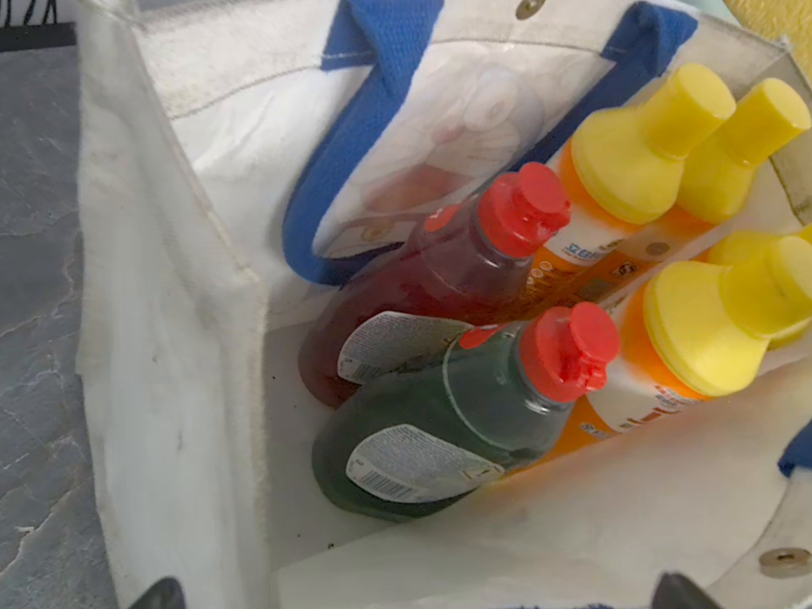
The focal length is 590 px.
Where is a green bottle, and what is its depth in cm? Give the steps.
Pixel: (440, 428)
Opposite edges: (442, 352), (501, 476)
Size in pixels = sqrt((501 - 442)^2 + (476 - 352)^2) = 137 px
Physical size ≈ 5.8 cm
Depth = focal length * physical size / size in pixels = 590 * 5.8 / 137 = 25.0 cm
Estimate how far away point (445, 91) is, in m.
0.246
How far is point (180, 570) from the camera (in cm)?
17.1
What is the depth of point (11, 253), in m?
0.321
